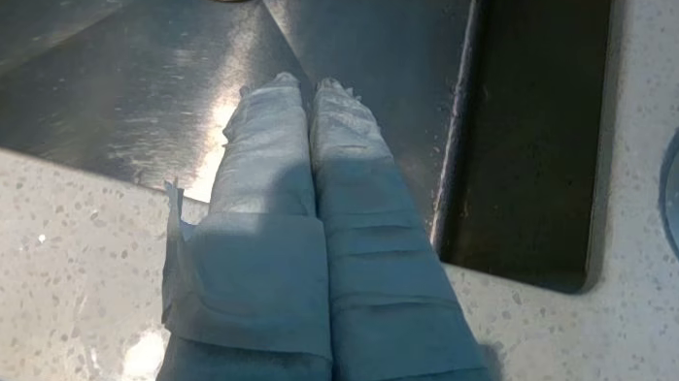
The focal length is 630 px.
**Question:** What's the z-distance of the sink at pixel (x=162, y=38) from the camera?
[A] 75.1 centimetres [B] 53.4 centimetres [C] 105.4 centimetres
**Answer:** B

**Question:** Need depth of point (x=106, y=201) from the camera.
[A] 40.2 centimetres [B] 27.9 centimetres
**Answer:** B

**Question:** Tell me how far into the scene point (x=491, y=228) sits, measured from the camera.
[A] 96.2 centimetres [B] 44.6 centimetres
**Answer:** B

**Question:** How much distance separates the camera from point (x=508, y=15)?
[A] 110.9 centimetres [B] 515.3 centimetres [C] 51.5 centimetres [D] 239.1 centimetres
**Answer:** C

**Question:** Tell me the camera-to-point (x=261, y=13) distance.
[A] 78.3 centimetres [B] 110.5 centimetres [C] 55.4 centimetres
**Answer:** C

